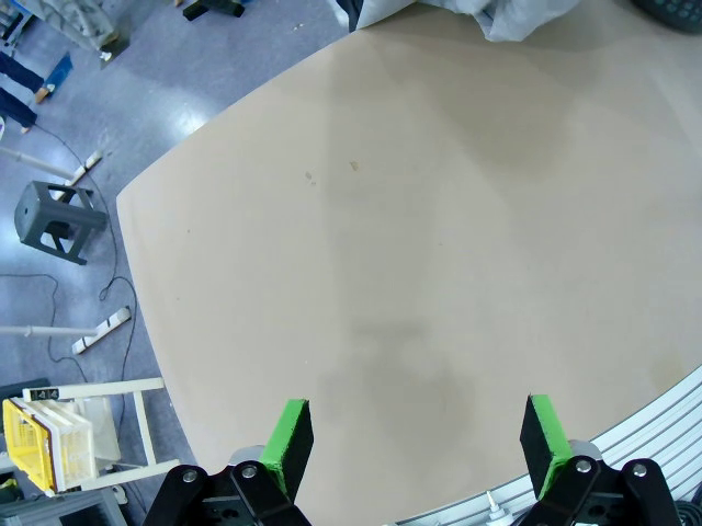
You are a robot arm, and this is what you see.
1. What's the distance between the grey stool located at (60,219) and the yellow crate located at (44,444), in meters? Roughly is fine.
roughly 1.07 m
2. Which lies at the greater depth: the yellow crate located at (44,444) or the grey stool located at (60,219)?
the grey stool
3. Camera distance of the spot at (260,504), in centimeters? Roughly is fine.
roughly 8 cm
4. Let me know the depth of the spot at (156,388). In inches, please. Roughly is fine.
roughly 58 in
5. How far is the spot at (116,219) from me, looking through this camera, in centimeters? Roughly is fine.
roughly 176 cm
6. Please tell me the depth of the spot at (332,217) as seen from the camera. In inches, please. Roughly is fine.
roughly 18 in
